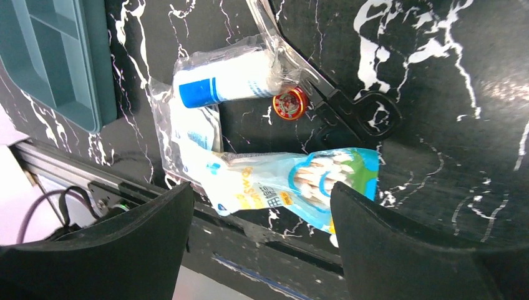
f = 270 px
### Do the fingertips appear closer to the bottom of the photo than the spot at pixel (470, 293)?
No

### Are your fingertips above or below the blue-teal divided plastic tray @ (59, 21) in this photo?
Below

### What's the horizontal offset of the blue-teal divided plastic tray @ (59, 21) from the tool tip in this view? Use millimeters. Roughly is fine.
Left 195mm

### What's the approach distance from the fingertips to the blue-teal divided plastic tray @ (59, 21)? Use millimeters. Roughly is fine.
186mm

